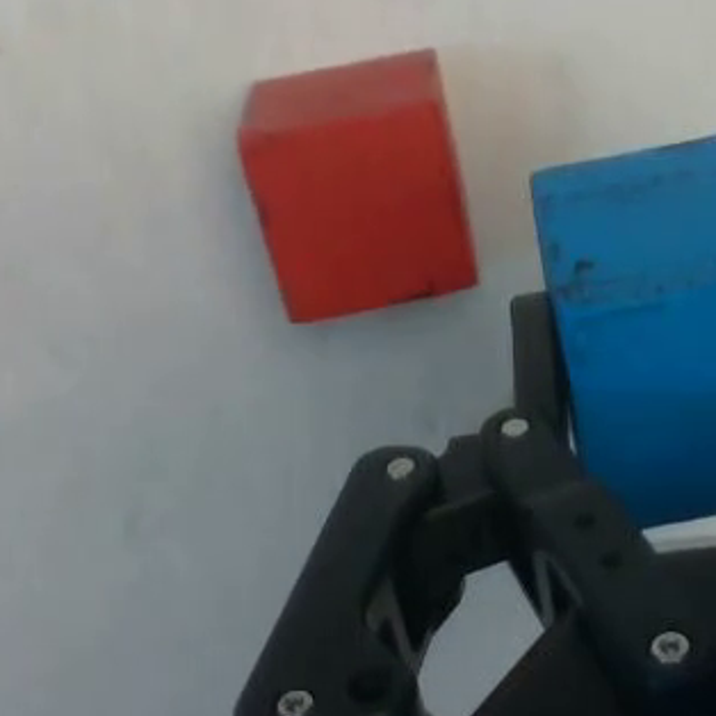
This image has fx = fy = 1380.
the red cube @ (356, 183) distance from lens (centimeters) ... 33.1
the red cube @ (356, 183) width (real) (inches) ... 1.9
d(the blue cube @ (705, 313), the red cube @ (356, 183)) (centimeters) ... 15.6
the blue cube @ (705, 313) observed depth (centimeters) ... 20.0
